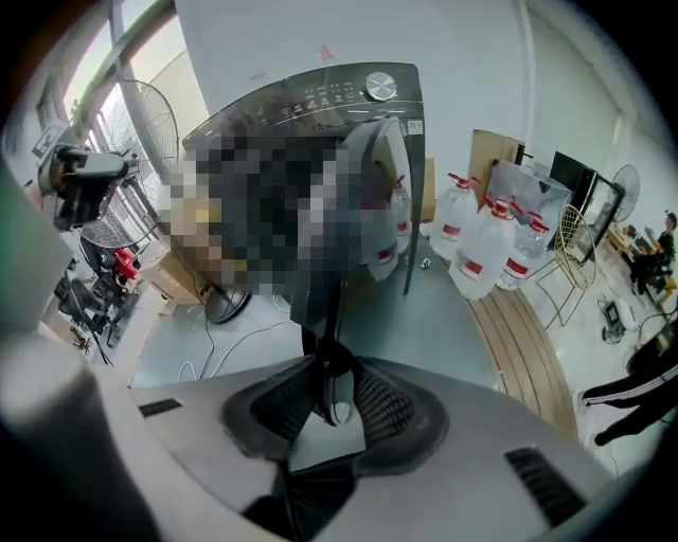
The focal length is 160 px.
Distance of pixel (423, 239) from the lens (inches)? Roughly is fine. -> I'd say 41 inches.
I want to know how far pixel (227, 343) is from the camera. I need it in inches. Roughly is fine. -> That's 31 inches.
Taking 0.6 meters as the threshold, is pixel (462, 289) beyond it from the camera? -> Yes
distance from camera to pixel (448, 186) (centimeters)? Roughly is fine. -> 102 centimeters, roughly.
